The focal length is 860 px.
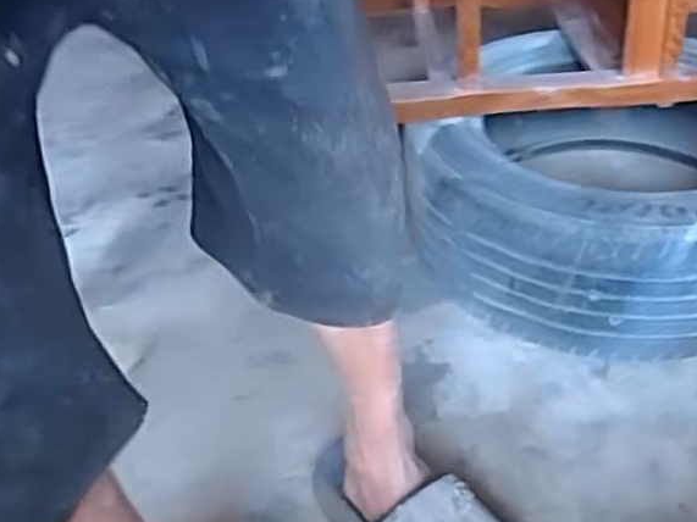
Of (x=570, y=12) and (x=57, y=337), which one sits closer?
(x=57, y=337)

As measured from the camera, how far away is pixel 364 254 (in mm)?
668

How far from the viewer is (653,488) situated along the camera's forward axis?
85.7cm

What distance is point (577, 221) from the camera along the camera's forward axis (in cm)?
89.3

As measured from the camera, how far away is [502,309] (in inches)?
40.04

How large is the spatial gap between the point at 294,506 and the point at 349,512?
0.066m

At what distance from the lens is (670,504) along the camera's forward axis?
0.838m

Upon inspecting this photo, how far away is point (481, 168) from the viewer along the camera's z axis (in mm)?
993

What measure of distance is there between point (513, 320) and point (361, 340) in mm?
330

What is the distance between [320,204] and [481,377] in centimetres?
43.6

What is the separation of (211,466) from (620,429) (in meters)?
0.442

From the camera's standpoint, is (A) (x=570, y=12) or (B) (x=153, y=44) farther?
(A) (x=570, y=12)

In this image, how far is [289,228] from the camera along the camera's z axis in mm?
672

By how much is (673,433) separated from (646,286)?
0.166m

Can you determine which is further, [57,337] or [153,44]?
[57,337]

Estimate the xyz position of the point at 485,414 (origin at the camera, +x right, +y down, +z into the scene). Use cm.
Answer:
(15.2, 16.5, 94.0)

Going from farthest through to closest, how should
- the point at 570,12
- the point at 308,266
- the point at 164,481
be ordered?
1. the point at 570,12
2. the point at 164,481
3. the point at 308,266

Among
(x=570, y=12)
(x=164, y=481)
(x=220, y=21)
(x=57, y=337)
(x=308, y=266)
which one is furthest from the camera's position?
(x=570, y=12)

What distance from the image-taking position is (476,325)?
1058 mm

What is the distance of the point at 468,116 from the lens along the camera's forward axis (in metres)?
1.085

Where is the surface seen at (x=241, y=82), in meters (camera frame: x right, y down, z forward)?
(-0.063, -0.114, 0.562)

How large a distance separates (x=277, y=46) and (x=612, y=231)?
0.476 metres

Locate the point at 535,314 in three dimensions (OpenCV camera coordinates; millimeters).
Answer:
(217, 62, 977)
